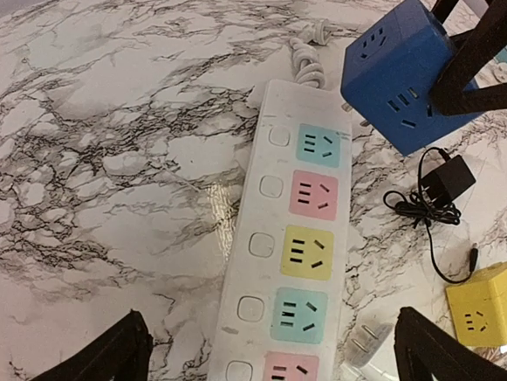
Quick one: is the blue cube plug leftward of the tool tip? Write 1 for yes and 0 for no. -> 0
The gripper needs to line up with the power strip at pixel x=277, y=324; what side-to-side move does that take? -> For the power strip at pixel x=277, y=324: 0.4 cm to the right.
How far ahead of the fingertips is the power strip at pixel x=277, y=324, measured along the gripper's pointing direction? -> About 5.1 cm.
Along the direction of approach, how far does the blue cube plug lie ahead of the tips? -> 6.9 cm in the pointing direction.
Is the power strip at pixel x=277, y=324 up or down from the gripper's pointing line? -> For pointing at the power strip at pixel x=277, y=324, the required vertical shift in the gripper's frame is down.
